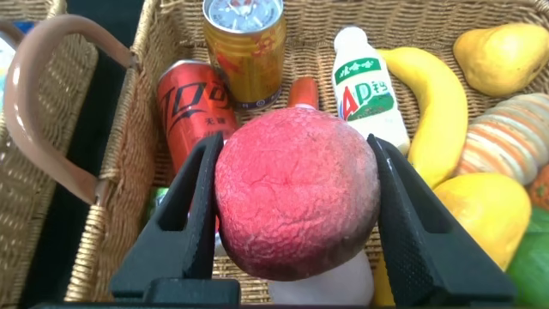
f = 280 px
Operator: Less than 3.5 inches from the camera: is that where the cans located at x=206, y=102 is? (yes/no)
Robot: no
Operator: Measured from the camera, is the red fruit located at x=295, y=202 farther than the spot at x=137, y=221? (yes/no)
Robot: no
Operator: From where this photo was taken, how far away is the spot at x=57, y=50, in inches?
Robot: 9.7 inches
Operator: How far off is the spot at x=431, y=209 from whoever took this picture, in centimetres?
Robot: 9.5 centimetres
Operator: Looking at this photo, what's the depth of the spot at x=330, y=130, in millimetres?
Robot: 105 millimetres
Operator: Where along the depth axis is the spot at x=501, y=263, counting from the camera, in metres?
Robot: 0.156 metres
